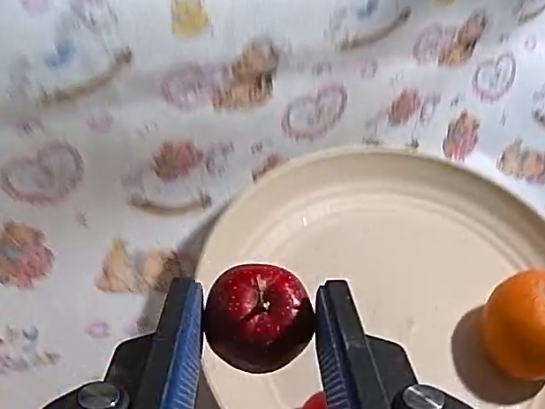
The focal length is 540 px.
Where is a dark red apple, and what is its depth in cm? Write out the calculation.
Pixel: (257, 329)
Edge pixels: (258, 263), (258, 374)
Span in pixels = 374 − 263 = 111 px
Physical span ≈ 2.7 cm
Depth = focal length × physical span / span in pixels = 540 × 2.7 / 111 = 13.1 cm
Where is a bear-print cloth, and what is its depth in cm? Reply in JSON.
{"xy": [97, 113], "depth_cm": 21.2}
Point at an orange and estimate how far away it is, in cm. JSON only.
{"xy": [533, 336], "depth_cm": 19.9}
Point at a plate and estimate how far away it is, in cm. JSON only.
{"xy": [432, 201], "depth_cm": 28.5}
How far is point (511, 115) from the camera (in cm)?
33.3
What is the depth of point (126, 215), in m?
0.254
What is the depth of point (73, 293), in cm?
23.9
